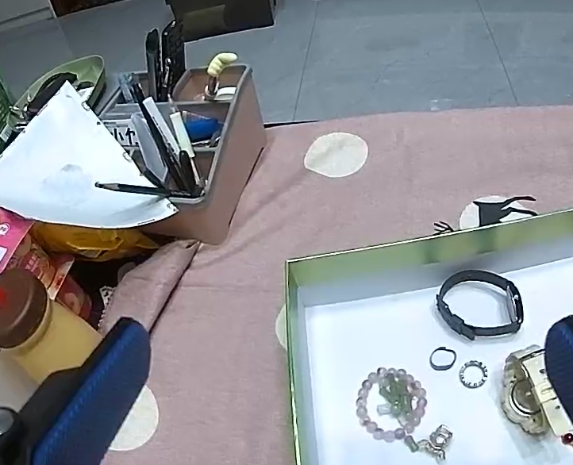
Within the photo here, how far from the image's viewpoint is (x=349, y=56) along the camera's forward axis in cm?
143.8

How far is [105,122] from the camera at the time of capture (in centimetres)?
49.1

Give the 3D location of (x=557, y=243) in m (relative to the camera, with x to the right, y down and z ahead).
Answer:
(0.227, 0.013, 0.366)

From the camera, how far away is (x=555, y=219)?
0.343m

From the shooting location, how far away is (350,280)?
388mm

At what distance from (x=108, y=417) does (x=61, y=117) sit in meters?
0.446

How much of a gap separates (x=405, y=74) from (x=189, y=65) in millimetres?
741

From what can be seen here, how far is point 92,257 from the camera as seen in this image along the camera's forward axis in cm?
43.9

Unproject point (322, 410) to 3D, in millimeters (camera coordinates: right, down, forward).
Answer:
(25, 138, 359)

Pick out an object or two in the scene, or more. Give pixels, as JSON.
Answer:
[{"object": "pink bead bracelet", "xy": [396, 406]}]

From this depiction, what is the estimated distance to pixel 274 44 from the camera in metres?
1.568

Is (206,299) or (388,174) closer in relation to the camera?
(206,299)

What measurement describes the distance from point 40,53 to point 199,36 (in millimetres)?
913

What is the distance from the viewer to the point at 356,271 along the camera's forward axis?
0.378 metres

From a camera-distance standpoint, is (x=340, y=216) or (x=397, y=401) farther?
(x=340, y=216)

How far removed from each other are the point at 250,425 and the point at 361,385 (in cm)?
9.3

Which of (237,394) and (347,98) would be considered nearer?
(237,394)

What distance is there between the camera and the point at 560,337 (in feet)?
0.325
